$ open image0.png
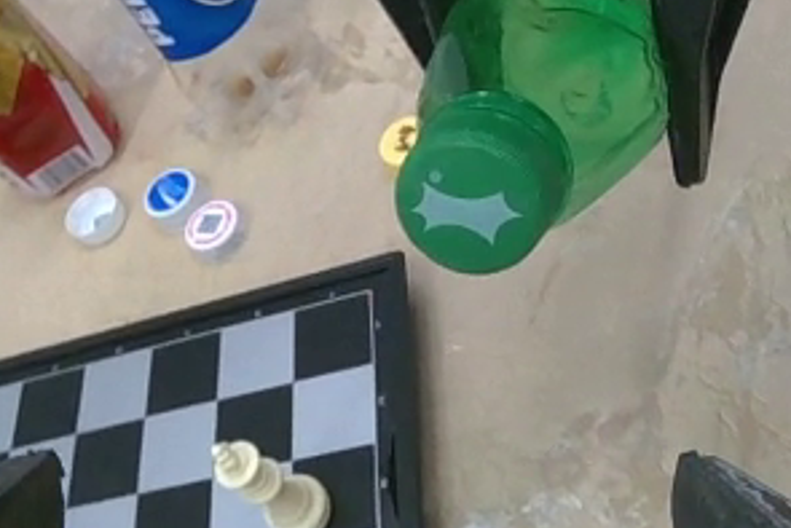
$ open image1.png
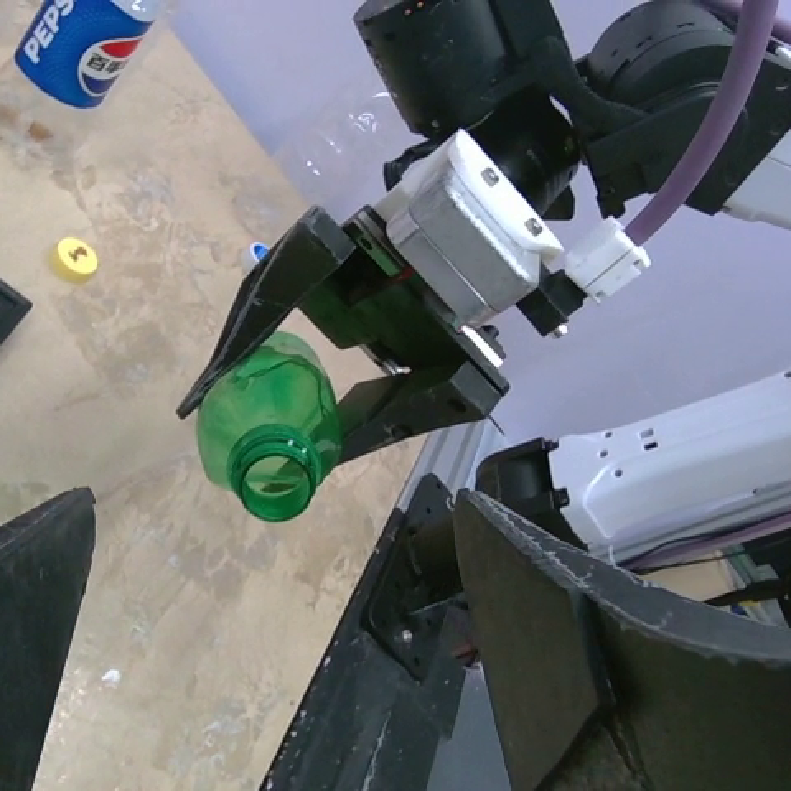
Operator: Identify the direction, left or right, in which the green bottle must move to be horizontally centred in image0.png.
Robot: left
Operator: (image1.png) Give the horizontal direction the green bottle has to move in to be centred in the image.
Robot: right
